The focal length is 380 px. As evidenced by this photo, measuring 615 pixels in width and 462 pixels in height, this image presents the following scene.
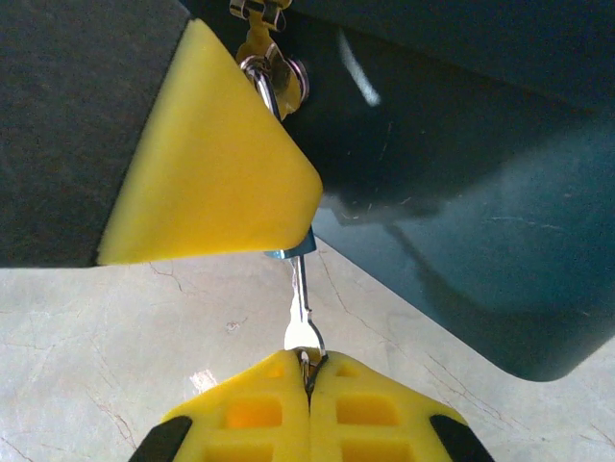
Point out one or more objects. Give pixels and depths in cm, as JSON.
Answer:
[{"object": "key", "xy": [302, 323], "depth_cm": 9.2}]

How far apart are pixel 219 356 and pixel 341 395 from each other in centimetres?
11.6

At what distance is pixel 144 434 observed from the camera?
0.567ft

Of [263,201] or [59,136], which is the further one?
[263,201]

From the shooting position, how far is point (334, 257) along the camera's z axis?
0.564ft

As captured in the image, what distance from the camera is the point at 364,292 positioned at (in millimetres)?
162

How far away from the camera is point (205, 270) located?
0.195 m

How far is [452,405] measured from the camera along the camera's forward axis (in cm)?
13.6

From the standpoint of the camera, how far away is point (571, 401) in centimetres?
12.5

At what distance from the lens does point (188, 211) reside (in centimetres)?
5.5

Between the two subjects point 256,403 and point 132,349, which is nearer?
point 256,403

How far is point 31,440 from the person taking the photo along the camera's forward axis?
0.193 meters

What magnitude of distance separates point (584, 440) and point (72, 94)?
0.163 meters

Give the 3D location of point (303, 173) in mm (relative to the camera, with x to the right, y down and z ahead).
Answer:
(0, -11, 74)

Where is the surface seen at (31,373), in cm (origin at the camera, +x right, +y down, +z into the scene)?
(-15.2, 7.9, 20.9)

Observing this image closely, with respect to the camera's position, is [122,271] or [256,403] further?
[122,271]

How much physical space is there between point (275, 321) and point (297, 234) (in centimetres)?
10.0
